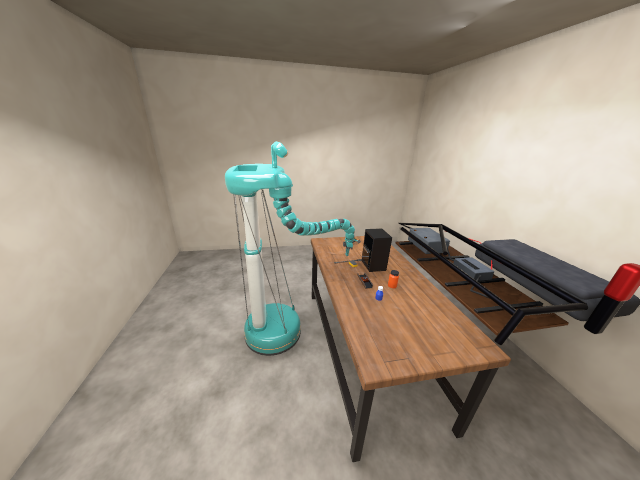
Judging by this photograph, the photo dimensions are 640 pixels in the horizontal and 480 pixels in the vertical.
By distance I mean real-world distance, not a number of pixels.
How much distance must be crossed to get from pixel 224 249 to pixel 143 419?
8.639 ft

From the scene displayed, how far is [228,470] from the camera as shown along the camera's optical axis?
1.43 meters

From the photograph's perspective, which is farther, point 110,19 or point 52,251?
point 110,19

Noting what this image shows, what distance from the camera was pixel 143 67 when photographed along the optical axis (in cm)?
286.9

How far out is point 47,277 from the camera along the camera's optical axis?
5.379 feet

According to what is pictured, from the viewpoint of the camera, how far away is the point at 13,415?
1.39 m

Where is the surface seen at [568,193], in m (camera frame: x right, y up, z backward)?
(2.003, 0.375, -1.906)

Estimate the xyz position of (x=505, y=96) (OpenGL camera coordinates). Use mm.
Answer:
(1864, 1442, -2375)

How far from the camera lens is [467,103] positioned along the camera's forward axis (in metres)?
2.83

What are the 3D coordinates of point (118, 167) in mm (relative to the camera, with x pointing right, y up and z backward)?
(-2092, 753, -2455)

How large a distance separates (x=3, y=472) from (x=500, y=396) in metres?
3.29

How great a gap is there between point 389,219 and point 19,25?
4.44m

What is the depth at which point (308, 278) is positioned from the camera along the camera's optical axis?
3327 mm

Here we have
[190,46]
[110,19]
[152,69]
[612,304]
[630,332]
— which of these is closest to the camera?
[612,304]

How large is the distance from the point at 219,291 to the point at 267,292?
60.4 cm

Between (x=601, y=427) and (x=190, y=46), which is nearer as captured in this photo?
(x=601, y=427)

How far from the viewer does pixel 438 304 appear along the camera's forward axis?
1680 millimetres

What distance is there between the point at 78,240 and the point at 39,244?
32.5cm

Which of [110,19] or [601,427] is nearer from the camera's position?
[601,427]

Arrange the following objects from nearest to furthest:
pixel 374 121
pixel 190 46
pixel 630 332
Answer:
pixel 630 332
pixel 190 46
pixel 374 121

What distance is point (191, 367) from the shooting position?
203.6cm

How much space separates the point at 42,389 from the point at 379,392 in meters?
2.35

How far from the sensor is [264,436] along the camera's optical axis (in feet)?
5.25
